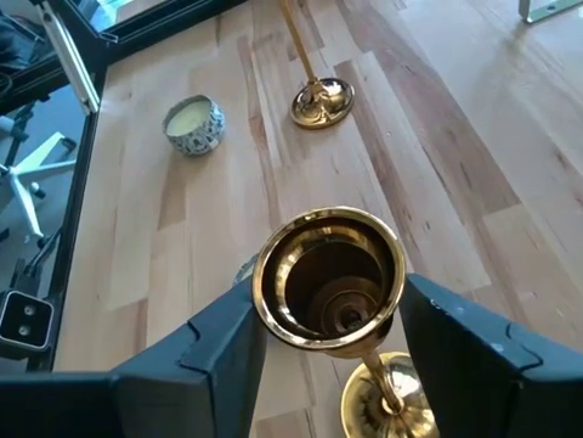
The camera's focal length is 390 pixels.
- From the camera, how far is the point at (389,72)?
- About 39.3 cm
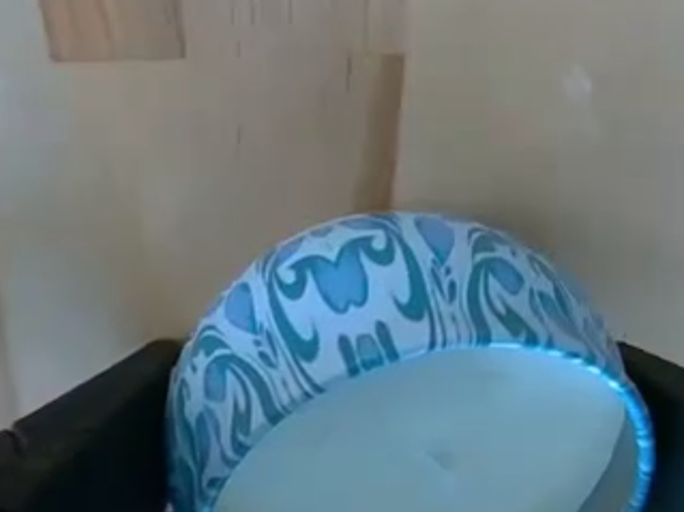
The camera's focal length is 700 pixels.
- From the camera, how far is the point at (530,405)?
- About 9.0 cm
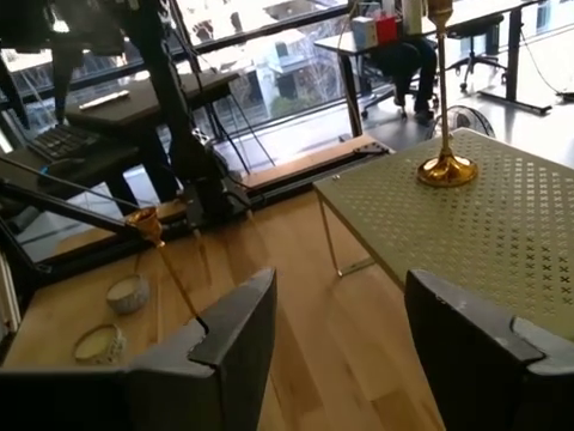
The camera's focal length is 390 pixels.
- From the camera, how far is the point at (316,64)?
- About 364.0 cm
